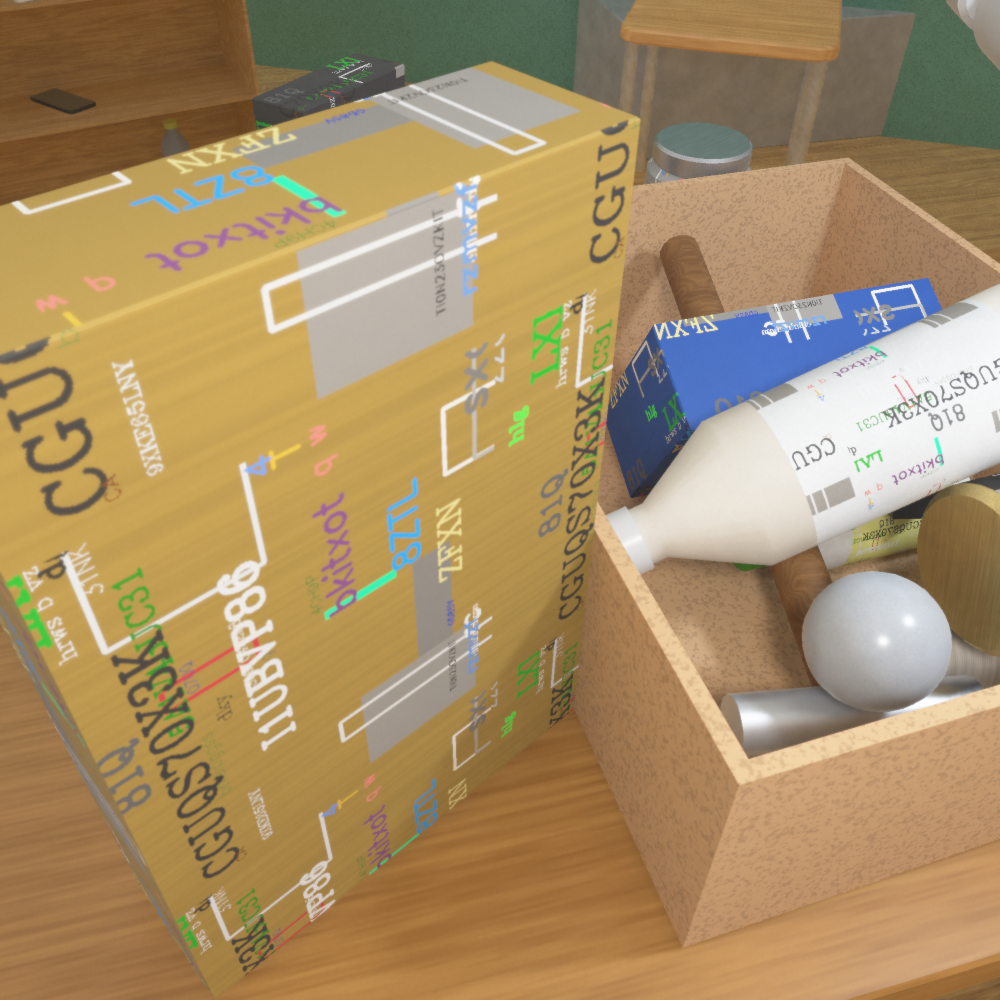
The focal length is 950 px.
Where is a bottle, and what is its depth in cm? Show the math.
Location: (831, 446)
Edge pixels: (793, 379), (861, 525)
Apparent span = √((861 − 793)² + (525 − 379)²) = 161 px
Physical span ≈ 6.7 cm
Depth = focal length × physical span ÷ apparent span = 950 × 6.7 ÷ 161 = 39.5 cm
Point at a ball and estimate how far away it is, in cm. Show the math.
Location: (876, 641)
Edge pixels: (877, 572), (877, 711)
Apparent span = 711 − 572 = 139 px
Physical span ≈ 5.4 cm
Depth = focal length × physical span ÷ apparent span = 950 × 5.4 ÷ 139 = 36.9 cm
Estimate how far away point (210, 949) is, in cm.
33.3
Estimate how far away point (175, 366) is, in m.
0.200
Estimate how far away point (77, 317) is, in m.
0.183
